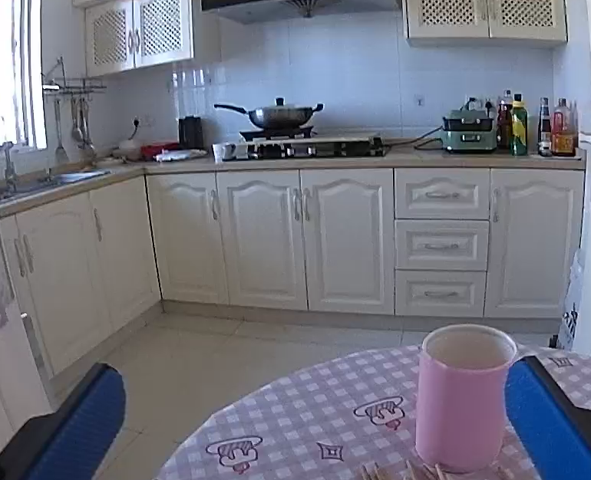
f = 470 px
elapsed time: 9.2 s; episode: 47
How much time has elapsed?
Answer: The elapsed time is 9.2 s.
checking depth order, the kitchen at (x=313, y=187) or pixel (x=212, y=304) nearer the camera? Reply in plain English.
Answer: Comparing the kitchen at (x=313, y=187) and pixel (x=212, y=304), the smaller distance from the camera belongs to the kitchen at (x=313, y=187).
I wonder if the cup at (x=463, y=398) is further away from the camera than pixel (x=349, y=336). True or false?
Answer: false
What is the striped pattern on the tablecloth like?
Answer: It's checked, not striped.
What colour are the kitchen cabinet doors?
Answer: The cabinet doors are white.
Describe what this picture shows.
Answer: A kitchen with cabinets, a counter and a pan on the stove is seen past a cloth-covered table with a cup on it, between two blue gripper fingers.
